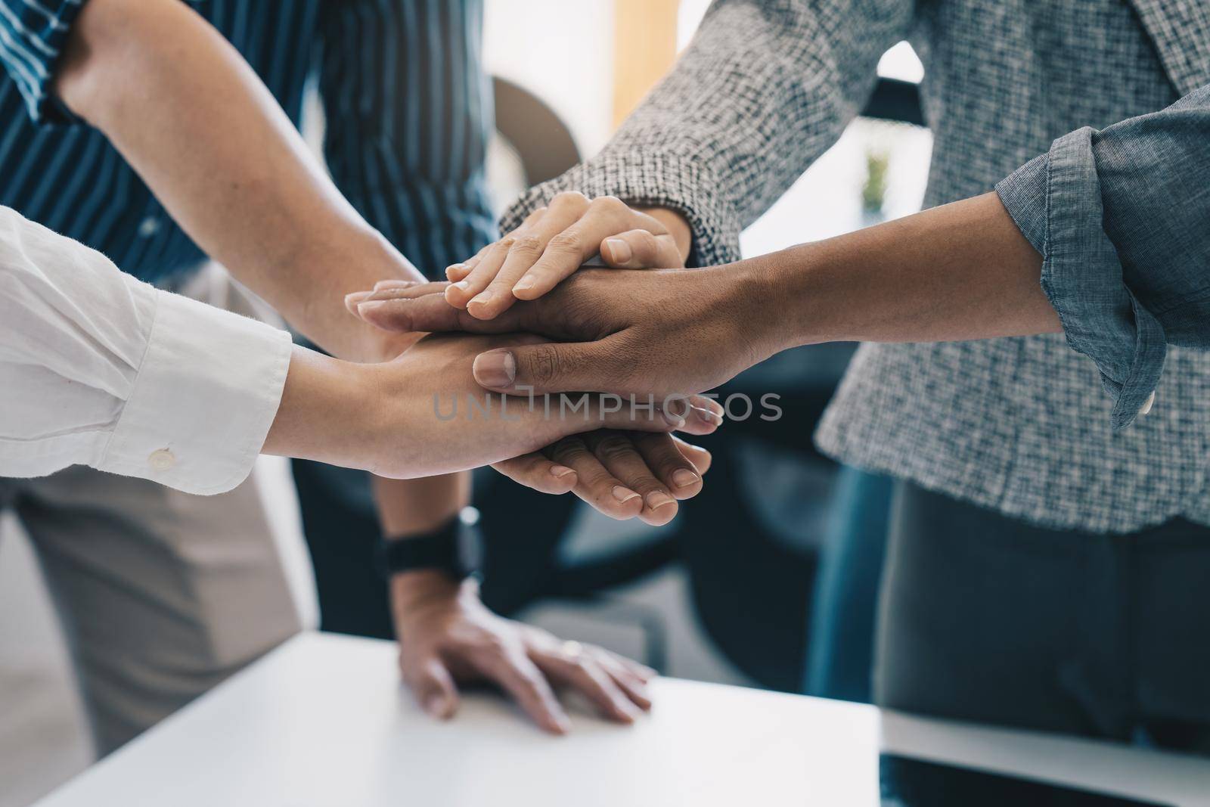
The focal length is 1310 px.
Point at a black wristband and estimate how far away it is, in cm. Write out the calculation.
Position in the image: (429, 552)
Edges: (378, 559), (471, 536)
Size in pixels = sqrt((471 - 378)^2 + (559 - 536)^2) = 96 px
Actual size ≈ 6.3 cm
Depth = focal length * actual size / size in pixels = 1310 * 6.3 / 96 = 86.0 cm
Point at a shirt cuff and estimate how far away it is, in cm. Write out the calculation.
Position in the image: (1086, 272)
Edges: (1042, 159), (1141, 411)
Size in pixels = sqrt((1141 - 1042)^2 + (411 - 159)^2) = 271 px
Actual size ≈ 11.5 cm
Depth = focal length * actual size / size in pixels = 1310 * 11.5 / 271 = 55.6 cm
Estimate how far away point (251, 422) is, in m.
0.571
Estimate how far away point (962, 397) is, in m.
0.746
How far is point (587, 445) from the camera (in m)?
0.654
